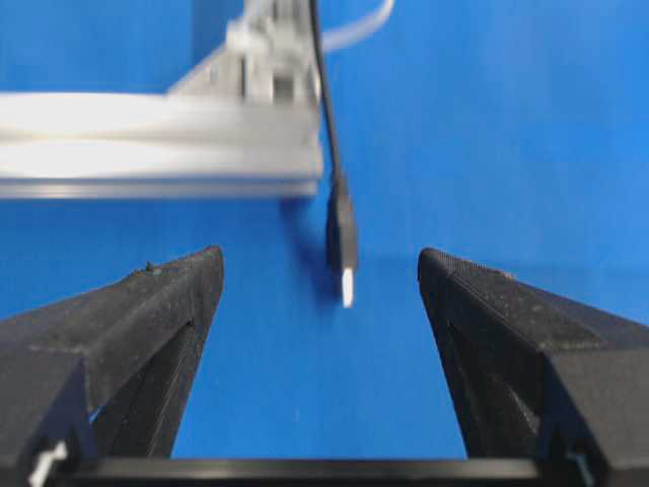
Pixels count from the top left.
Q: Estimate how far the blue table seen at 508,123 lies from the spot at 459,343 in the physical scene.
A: approx. 7.3 in
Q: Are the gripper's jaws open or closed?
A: The gripper's jaws are open.
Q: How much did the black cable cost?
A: Can't tell from the photo.
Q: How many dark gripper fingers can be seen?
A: Two fingers.
